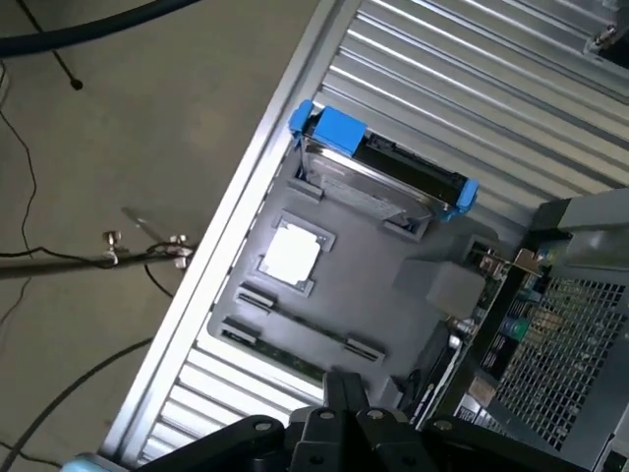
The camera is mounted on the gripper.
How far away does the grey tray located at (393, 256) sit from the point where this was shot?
0.37 m.

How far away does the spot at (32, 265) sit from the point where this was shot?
0.39 m.

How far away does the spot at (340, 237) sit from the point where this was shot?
0.37 m.

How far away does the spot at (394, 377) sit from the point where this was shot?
0.37 m.

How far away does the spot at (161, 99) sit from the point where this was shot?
1.23 m.

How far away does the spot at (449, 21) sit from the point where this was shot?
0.38 m.

